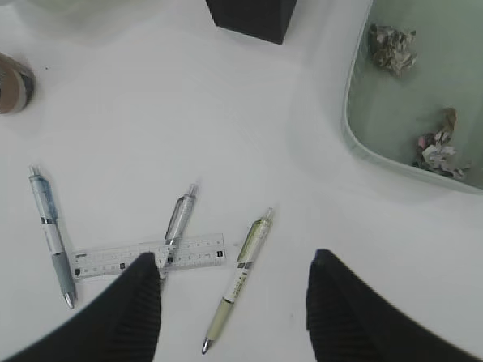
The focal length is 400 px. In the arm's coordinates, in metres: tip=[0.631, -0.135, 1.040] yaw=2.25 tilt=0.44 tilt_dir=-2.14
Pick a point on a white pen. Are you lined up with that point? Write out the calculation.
White pen: at (258, 232)
Where the gripper would land: (267, 202)
Gap right in the image ~ -0.008 m
Gap up in the image ~ -0.029 m
Image right, in the arm's axes = (cos(yaw), sin(yaw)) = (cos(2.25), sin(2.25)) = (-0.628, 0.778)
Image up, in the arm's axes = (-sin(yaw), cos(yaw)) = (-0.778, -0.628)
Move = gap right * image right + gap up * image up = -0.008 * (-0.628, 0.778) + (-0.029) * (-0.778, -0.628) = (0.028, 0.012) m
Goal = tip + move = (0.631, -0.135) + (0.028, 0.012) = (0.659, -0.123) m
Distance to move = sqrt(0.028**2 + 0.012**2) = 0.030 m
Lined up (within 0.02 m)? 0.030 >= 0.02, so no
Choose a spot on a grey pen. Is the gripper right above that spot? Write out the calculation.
Grey pen: at (42, 192)
Where the gripper would land: (267, 202)
Gap right in the image ~ -0.227 m
Gap up in the image ~ 0.009 m
Image right, in the arm's axes = (cos(yaw), sin(yaw)) = (cos(2.25), sin(2.25)) = (-0.628, 0.778)
Image up, in the arm's axes = (-sin(yaw), cos(yaw)) = (-0.778, -0.628)
Move = gap right * image right + gap up * image up = -0.227 * (-0.628, 0.778) + 0.009 * (-0.778, -0.628) = (0.136, -0.182) m
Goal = tip + move = (0.631, -0.135) + (0.136, -0.182) = (0.767, -0.317) m
Distance to move = sqrt(0.136**2 + (-0.182)**2) = 0.227 m
Lined up (within 0.02 m)? 0.227 >= 0.02, so no
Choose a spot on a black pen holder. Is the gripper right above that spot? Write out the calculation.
Black pen holder: at (263, 19)
Where the gripper would land: (267, 202)
Gap right in the image ~ -0.002 m
Gap up in the image ~ 0.163 m
Image right, in the arm's axes = (cos(yaw), sin(yaw)) = (cos(2.25), sin(2.25)) = (-0.628, 0.778)
Image up, in the arm's axes = (-sin(yaw), cos(yaw)) = (-0.778, -0.628)
Move = gap right * image right + gap up * image up = -0.002 * (-0.628, 0.778) + 0.163 * (-0.778, -0.628) = (-0.126, -0.104) m
Goal = tip + move = (0.631, -0.135) + (-0.126, -0.104) = (0.505, -0.239) m
Distance to move = sqrt((-0.126)**2 + (-0.104)**2) = 0.163 m
Lined up (within 0.02 m)? 0.163 >= 0.02, so no
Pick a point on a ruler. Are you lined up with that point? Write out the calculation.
Ruler: at (200, 251)
Where the gripper would land: (267, 202)
Gap right in the image ~ -0.065 m
Gap up in the image ~ -0.048 m
Image right, in the arm's axes = (cos(yaw), sin(yaw)) = (cos(2.25), sin(2.25)) = (-0.628, 0.778)
Image up, in the arm's axes = (-sin(yaw), cos(yaw)) = (-0.778, -0.628)
Move = gap right * image right + gap up * image up = -0.065 * (-0.628, 0.778) + (-0.048) * (-0.778, -0.628) = (0.078, -0.020) m
Goal = tip + move = (0.631, -0.135) + (0.078, -0.020) = (0.709, -0.155) m
Distance to move = sqrt(0.078**2 + (-0.020)**2) = 0.081 m
Lined up (within 0.02 m)? 0.081 >= 0.02, so no
